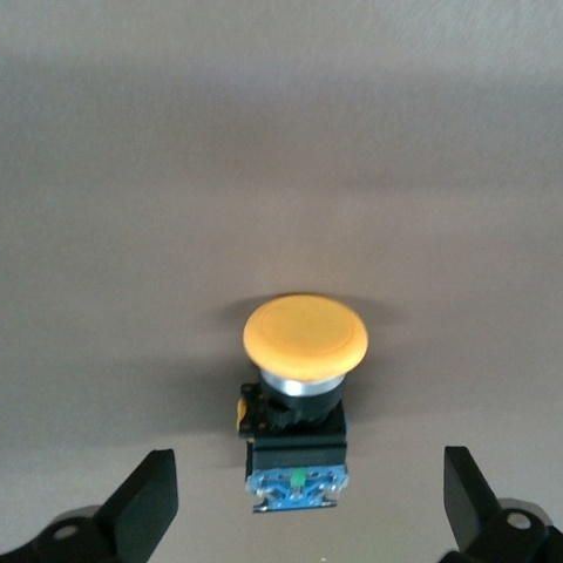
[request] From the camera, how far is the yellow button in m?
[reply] 0.141 m
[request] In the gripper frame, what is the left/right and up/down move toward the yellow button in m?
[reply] left 0.003 m; up 0.048 m
